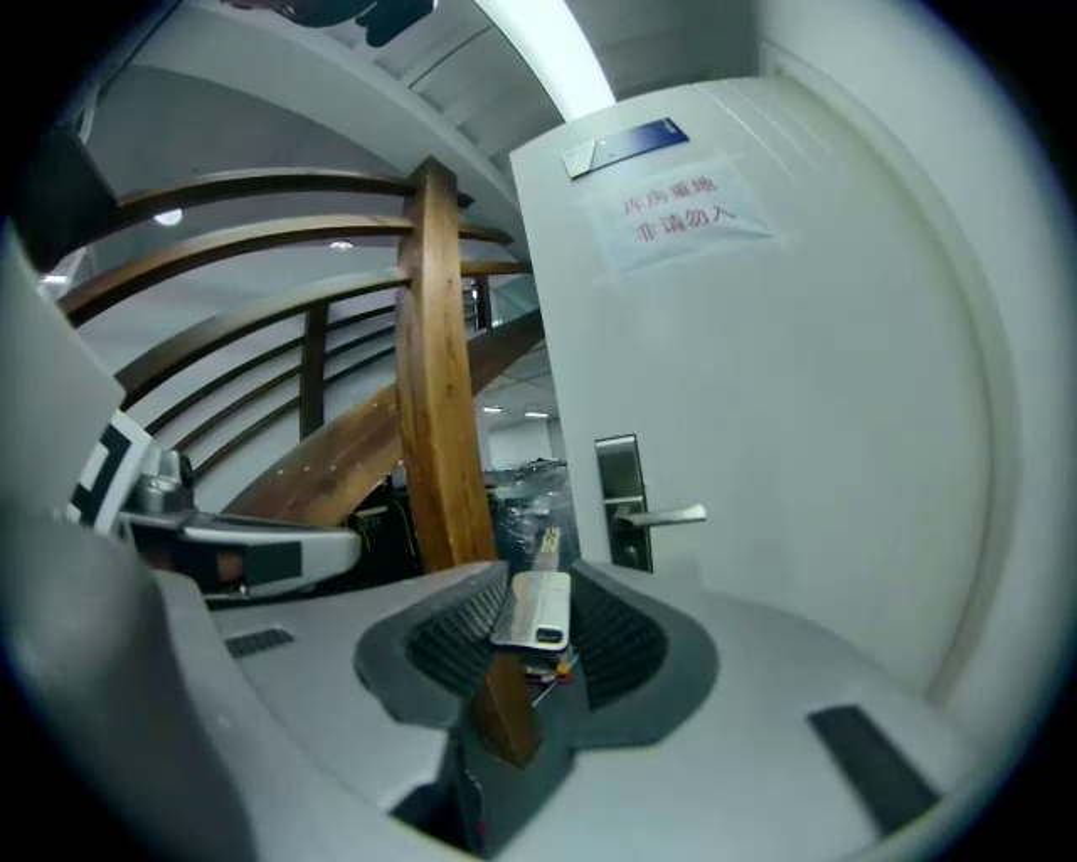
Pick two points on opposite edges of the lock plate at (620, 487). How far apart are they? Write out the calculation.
Real size ≈ 6.8 cm
Edge pixels: (605, 508), (647, 502)
Size in pixels = sqrt((647 - 605)^2 + (508 - 502)^2) = 42 px
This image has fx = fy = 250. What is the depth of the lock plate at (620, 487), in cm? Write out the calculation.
Depth = focal length * real size / size in pixels = 250 * 6.8 / 42 = 40.5 cm
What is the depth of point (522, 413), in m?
3.928
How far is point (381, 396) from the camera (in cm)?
59.5
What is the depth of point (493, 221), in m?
1.056
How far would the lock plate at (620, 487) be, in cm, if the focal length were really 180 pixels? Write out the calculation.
Depth = focal length * real size / size in pixels = 180 * 6.8 / 42 = 29.1 cm
